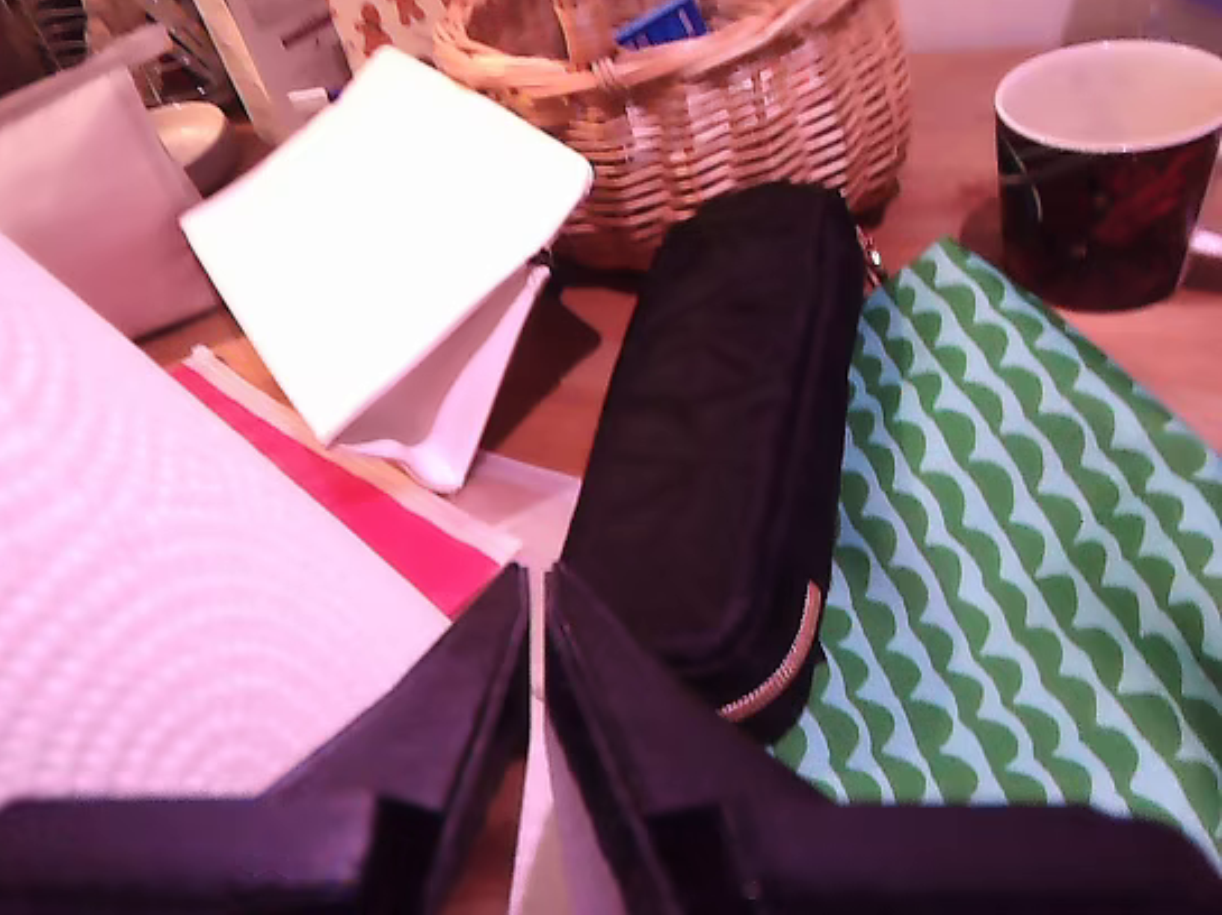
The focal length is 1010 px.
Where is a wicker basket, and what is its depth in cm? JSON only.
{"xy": [797, 84], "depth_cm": 41.3}
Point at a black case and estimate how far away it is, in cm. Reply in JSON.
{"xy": [707, 516], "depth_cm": 30.1}
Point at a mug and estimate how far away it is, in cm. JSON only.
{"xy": [1111, 124], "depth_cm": 39.8}
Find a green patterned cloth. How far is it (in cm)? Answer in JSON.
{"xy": [1025, 622], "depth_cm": 29.4}
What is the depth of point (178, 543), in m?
0.146
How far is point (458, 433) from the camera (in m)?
0.415
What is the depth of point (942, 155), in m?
0.517
